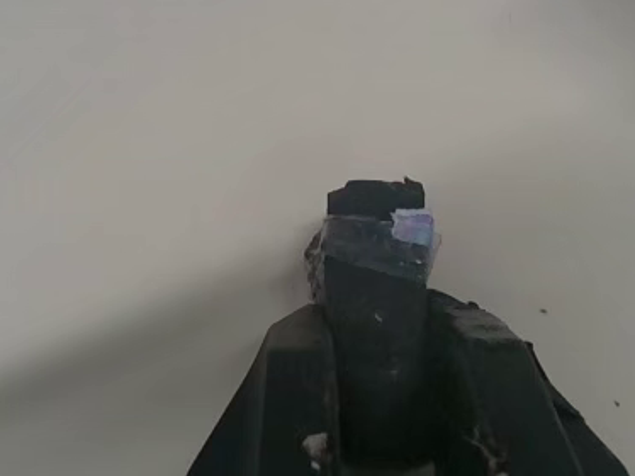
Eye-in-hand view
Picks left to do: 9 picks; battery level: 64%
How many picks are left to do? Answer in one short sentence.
There are 9 picks left to do.
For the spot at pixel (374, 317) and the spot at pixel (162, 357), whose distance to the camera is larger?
spot at pixel (162, 357)
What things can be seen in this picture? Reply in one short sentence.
A dark gripper with a black piece wrapped in clear tape is seen over a plain pale surface with a few small dark specks.
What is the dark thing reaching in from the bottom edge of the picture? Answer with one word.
Gripper
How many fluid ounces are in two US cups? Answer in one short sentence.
Two US cups hold 16 US fluid ounces.
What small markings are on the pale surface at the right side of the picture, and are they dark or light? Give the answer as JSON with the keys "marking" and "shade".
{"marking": "specks", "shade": "dark"}
